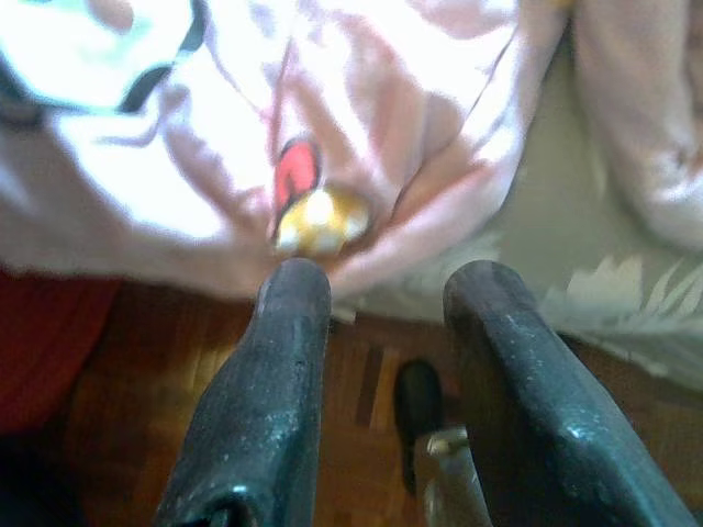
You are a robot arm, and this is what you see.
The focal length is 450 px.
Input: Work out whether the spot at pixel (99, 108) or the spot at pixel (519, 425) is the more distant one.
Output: spot at pixel (99, 108)
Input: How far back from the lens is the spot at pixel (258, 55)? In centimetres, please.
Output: 24.6
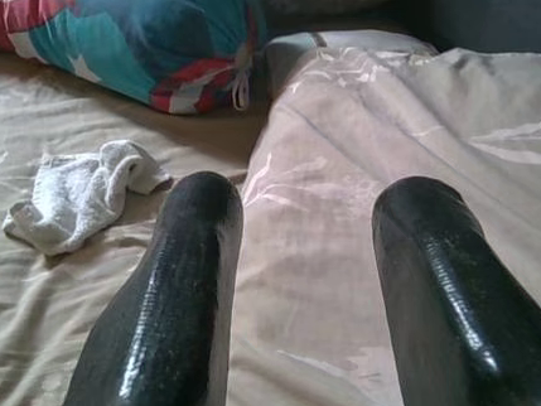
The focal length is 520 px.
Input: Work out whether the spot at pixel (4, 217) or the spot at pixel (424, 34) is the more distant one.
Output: spot at pixel (424, 34)
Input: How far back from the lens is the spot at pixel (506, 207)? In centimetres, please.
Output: 37.5
